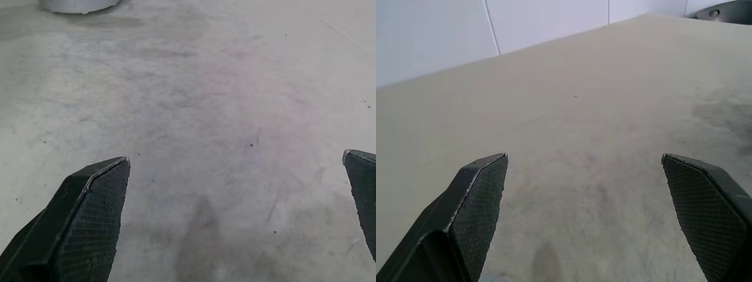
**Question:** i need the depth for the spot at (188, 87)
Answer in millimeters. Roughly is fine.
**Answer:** About 236 mm.

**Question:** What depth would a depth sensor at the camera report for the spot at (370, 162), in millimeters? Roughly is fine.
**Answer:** About 84 mm.

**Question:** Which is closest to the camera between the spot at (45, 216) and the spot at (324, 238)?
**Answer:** The spot at (45, 216).

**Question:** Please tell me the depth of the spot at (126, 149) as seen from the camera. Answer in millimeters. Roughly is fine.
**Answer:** About 194 mm.

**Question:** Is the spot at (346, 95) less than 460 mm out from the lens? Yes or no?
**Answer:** Yes.

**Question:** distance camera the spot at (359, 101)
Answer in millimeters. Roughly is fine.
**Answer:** About 212 mm.

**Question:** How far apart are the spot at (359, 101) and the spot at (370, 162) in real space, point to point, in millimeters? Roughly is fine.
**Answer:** About 150 mm.

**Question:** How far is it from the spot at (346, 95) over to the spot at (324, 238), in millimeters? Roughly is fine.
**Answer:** About 118 mm.

